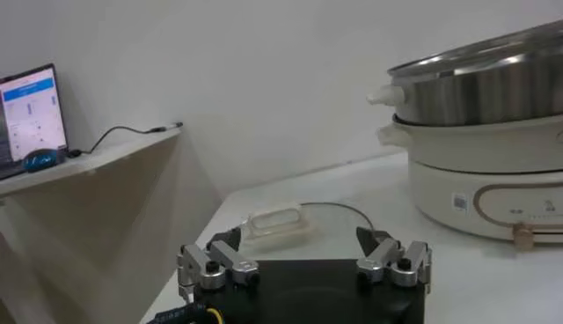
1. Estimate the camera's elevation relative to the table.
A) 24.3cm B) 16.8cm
A
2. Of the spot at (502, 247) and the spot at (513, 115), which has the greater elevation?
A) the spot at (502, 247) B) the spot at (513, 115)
B
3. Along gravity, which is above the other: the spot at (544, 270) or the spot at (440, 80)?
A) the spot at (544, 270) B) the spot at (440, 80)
B
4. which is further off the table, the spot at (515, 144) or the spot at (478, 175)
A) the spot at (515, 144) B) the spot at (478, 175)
A
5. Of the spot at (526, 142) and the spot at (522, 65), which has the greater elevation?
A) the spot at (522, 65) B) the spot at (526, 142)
A
